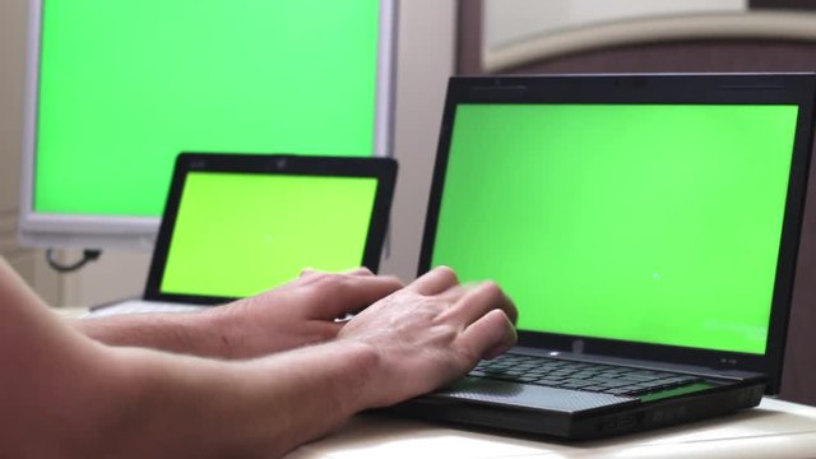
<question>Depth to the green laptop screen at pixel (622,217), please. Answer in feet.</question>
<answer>6.1</answer>
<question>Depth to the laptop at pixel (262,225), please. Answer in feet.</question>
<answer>7.2</answer>
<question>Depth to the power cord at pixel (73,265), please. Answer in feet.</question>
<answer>8.2</answer>
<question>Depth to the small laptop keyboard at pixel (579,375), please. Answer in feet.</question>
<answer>5.6</answer>
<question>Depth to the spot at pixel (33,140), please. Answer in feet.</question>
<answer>8.0</answer>
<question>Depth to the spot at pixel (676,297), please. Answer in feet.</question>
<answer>5.9</answer>
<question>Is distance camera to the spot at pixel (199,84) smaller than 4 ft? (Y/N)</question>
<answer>N</answer>
